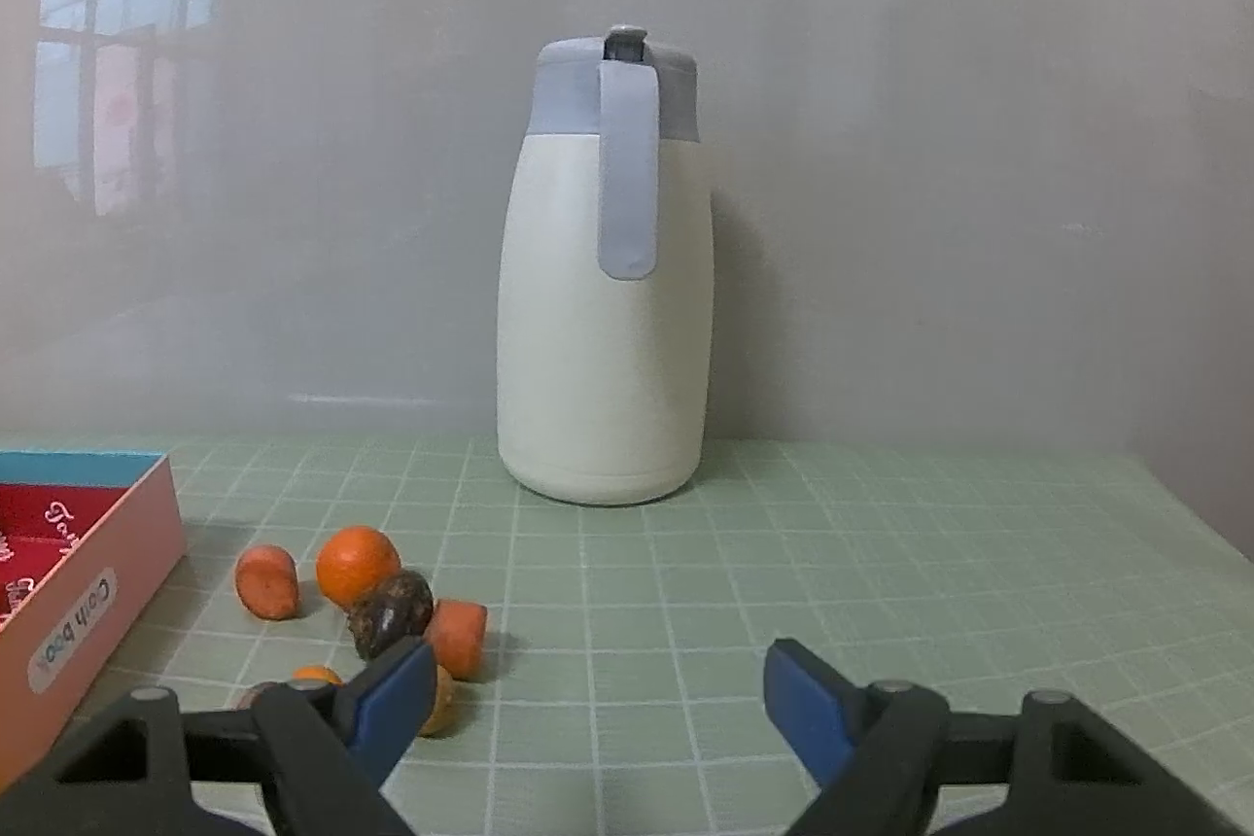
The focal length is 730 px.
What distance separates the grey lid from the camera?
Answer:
approximately 0.33 m
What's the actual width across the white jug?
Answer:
approximately 0.12 m
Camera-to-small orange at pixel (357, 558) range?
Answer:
approximately 0.30 m
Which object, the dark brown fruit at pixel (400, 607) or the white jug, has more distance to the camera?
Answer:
the white jug
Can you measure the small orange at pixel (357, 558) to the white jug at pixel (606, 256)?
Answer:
approximately 0.17 m
